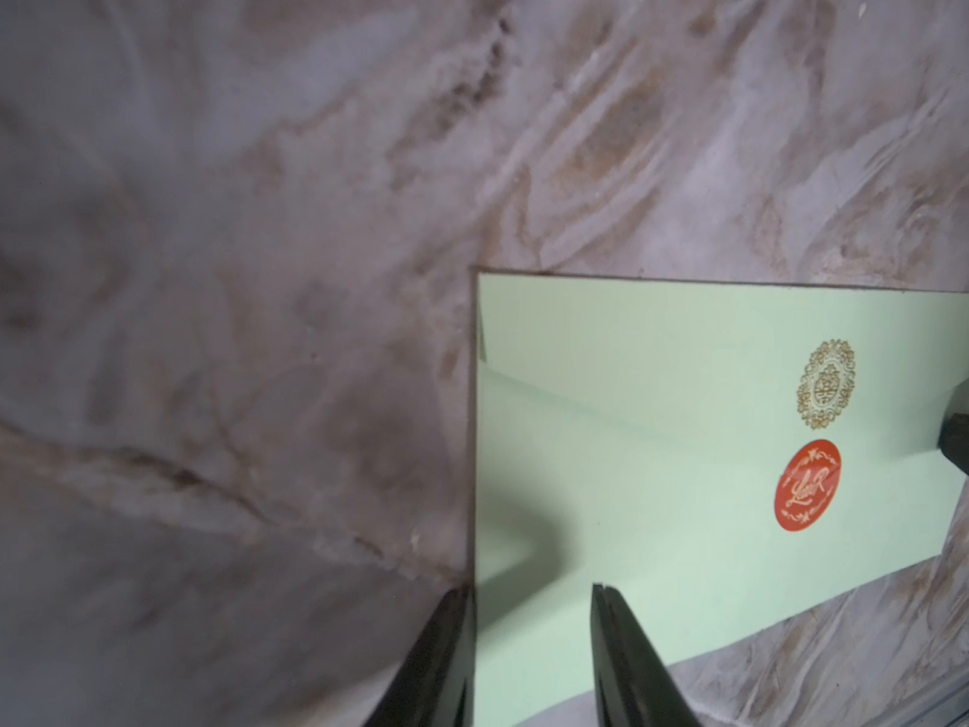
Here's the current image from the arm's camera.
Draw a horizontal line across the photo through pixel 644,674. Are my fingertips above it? Yes.
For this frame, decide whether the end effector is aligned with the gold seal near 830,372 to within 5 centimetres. No.
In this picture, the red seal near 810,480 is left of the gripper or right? Relative to the gripper, the red seal near 810,480 is on the right.
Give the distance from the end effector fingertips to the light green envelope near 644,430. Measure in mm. The light green envelope near 644,430 sits 47 millimetres from the gripper's fingertips.
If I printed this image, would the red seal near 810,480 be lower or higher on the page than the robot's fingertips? In the image, the red seal near 810,480 appears higher than the robot's fingertips.
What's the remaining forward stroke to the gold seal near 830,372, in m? The approach-axis offset between the TCP and the gold seal near 830,372 is 0.05 metres.
